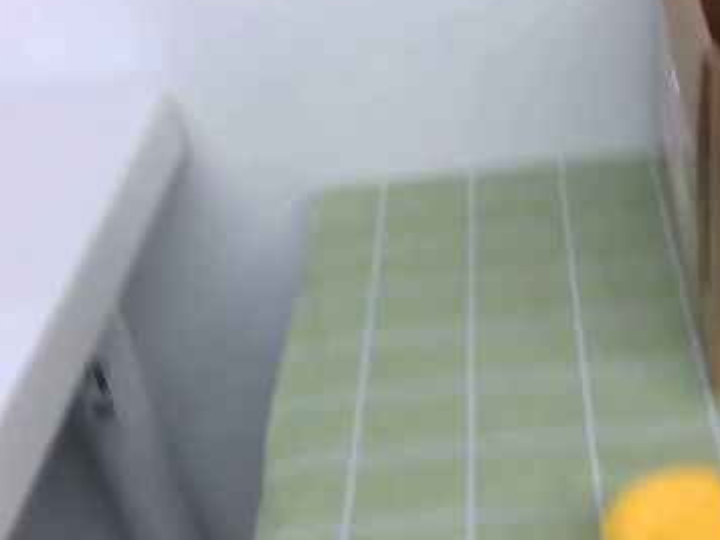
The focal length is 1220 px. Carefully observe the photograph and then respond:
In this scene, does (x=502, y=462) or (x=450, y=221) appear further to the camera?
(x=450, y=221)

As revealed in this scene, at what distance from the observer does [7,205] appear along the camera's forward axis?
0.617 m

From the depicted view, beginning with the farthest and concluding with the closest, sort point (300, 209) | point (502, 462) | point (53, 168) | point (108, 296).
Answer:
point (300, 209) → point (53, 168) → point (108, 296) → point (502, 462)

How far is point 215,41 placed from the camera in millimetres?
667

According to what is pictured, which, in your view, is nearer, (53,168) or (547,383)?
(547,383)

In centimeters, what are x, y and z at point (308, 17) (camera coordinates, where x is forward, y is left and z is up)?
(65.0, 2.7, 13.2)

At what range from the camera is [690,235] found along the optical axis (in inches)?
20.00

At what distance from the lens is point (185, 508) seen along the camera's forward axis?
77.1 centimetres

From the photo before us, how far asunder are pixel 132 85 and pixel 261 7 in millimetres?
90

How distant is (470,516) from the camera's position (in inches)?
17.99

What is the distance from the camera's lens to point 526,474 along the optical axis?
0.473 metres

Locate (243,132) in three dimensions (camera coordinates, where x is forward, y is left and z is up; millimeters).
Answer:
(692, 65, 77)

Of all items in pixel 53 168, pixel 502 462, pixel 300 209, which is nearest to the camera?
pixel 502 462

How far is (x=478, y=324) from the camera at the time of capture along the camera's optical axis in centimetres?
56.5

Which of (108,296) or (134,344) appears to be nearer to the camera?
(108,296)

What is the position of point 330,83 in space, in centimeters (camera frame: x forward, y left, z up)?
(66.8, 1.6, 10.0)

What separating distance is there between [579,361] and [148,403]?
1.008 feet

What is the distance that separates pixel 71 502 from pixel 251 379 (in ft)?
0.441

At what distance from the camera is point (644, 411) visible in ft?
1.617

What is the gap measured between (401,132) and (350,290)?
11.3 centimetres

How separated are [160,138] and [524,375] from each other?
259 millimetres

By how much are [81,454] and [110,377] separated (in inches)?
2.64

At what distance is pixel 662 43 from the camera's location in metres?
0.583
